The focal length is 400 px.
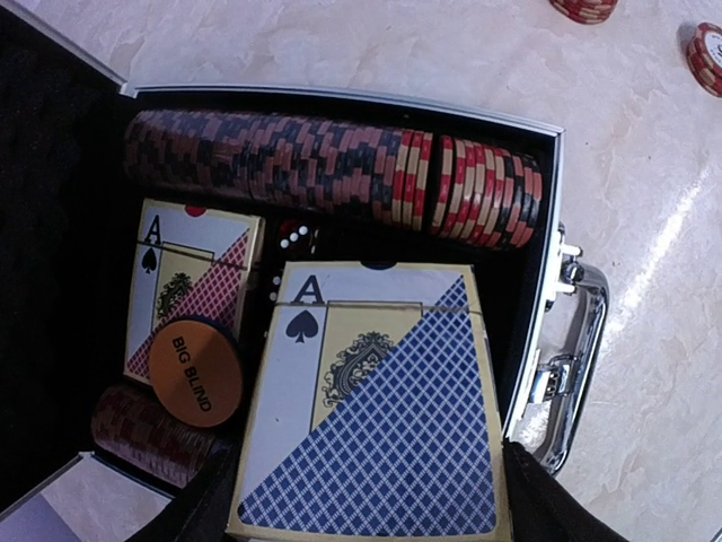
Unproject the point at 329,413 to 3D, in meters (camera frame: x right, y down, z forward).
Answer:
(-0.008, 0.034, 0.093)

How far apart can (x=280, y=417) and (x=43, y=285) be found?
147mm

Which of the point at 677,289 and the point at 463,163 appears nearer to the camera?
the point at 463,163

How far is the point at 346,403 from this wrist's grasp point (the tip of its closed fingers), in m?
0.019

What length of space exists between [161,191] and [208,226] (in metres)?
0.035

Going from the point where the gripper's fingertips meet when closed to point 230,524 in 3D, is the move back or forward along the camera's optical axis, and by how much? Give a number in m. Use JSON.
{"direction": "back", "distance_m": 0.022}

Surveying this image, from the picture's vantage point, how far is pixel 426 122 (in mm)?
156

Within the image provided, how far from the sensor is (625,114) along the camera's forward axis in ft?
0.530

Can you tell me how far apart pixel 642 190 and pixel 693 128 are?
0.186 ft

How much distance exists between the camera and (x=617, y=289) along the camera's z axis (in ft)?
0.538

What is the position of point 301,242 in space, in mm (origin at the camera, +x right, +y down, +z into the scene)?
(-25, -12, 166)

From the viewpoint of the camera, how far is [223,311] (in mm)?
165

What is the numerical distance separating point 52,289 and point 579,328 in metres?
0.254

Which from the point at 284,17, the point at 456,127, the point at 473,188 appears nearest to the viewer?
the point at 473,188

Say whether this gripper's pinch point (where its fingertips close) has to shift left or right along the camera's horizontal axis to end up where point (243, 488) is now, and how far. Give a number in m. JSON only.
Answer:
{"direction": "left", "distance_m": 0.028}

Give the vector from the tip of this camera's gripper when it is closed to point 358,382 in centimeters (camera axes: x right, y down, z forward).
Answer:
(-0.2, -2.3, 0.5)

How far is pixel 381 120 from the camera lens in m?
0.157

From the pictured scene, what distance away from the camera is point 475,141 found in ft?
0.477

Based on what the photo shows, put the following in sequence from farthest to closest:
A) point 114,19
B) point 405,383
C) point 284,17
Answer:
1. point 114,19
2. point 284,17
3. point 405,383

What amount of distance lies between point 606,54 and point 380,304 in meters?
0.181

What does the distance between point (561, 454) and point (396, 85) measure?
19.4cm

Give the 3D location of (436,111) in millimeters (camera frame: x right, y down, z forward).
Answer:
(29, -62, 145)

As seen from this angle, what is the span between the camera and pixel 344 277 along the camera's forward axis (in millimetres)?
126

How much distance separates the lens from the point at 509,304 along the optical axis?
143 mm

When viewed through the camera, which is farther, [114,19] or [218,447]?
[114,19]

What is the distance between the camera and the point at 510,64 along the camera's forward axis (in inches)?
6.72

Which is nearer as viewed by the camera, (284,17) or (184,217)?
(184,217)
